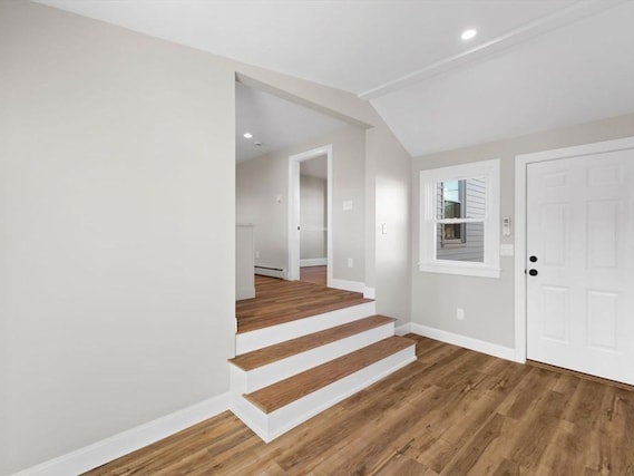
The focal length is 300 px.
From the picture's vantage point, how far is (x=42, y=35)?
66.0 inches

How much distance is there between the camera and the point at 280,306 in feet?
11.2

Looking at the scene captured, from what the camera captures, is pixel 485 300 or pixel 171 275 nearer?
pixel 171 275

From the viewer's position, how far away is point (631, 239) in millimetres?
2652

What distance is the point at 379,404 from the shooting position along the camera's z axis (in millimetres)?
2445

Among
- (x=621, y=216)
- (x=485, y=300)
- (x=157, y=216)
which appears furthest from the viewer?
(x=485, y=300)

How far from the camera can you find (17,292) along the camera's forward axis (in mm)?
1615

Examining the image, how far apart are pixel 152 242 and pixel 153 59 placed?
4.05ft

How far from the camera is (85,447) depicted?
5.86 feet

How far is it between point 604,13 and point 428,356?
126 inches

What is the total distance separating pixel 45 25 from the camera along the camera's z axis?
168 cm

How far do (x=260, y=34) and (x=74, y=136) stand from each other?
1.35 meters

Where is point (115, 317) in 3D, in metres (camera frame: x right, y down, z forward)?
(-1.28, 0.50, 1.90)

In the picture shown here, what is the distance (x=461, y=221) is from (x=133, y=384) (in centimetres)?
365

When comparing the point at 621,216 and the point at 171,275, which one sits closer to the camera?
the point at 171,275

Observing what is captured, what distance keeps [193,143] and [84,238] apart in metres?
0.94

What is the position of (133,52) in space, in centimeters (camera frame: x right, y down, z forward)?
(-120, -121, 196)

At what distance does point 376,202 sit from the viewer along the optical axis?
142 inches

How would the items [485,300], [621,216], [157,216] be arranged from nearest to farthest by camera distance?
[157,216]
[621,216]
[485,300]

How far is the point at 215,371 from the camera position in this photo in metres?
2.30

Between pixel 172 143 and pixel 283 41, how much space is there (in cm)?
109

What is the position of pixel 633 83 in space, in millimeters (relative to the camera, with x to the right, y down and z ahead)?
(2496, -1223, 2396)

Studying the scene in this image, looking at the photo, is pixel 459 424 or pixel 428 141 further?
pixel 428 141
